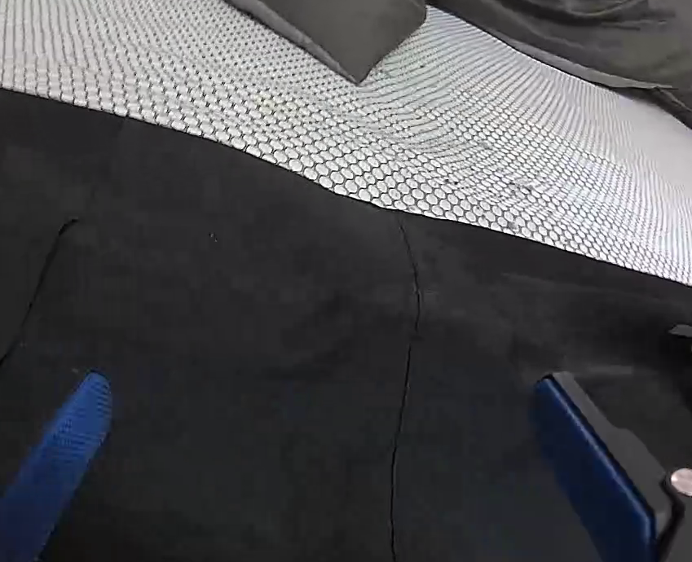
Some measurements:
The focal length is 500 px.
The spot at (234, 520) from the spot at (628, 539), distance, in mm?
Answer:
165 mm
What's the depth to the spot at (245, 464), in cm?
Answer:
21.3 cm
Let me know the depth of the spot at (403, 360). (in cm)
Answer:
28.4 cm
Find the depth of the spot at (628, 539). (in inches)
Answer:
2.8 in
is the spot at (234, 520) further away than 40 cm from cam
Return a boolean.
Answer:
False
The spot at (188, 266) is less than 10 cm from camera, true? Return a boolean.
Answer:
False
